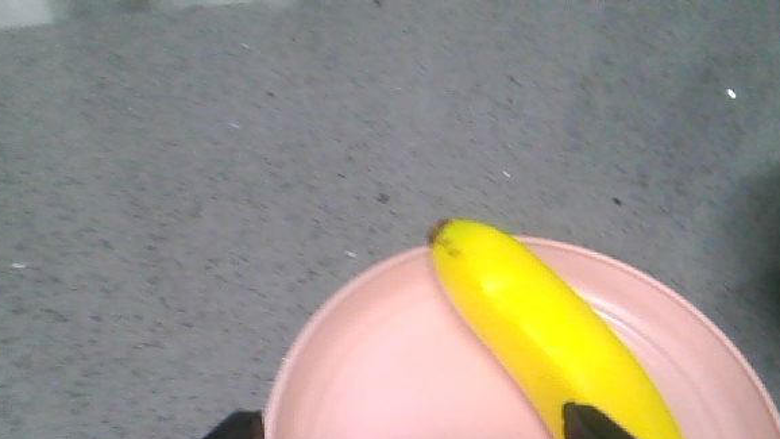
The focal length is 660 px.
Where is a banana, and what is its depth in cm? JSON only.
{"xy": [551, 341], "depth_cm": 24.5}
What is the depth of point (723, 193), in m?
0.385
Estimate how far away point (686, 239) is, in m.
0.359
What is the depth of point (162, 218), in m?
0.331
